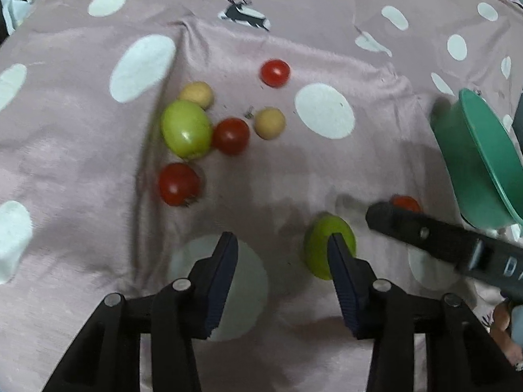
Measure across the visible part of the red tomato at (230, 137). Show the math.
Real span ≈ 2.8 cm
Endpoints: (227, 155), (234, 117)
Apparent span = √((234 - 227)² + (155 - 117)²) = 39 px
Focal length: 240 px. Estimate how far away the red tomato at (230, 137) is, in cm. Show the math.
Depth = focal length · real span / apparent span = 240 · 2.8 / 39 = 17.2 cm
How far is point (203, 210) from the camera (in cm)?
15.6
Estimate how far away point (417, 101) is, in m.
0.259
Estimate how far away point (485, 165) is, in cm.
18.4
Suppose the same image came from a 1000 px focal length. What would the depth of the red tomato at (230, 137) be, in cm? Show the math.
Depth = focal length · real span / apparent span = 1000 · 2.8 / 39 = 71.8 cm
